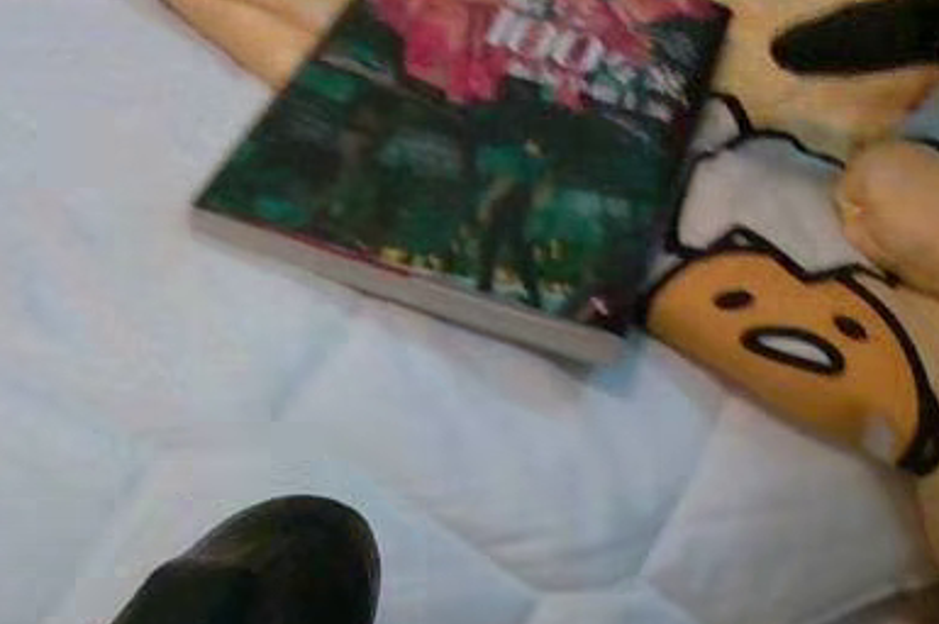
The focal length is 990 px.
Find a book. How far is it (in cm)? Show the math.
Position in the image: (471, 149)
Opposite edges: (302, 66), (670, 188)
Apparent span = √((670 - 302)² + (188 - 66)²) = 388 px
Real span ≈ 13.1 cm
Depth = focal length · real span / apparent span = 990 · 13.1 / 388 = 33.4 cm
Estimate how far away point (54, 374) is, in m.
0.263
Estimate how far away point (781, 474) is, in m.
0.325
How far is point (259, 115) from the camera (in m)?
0.317
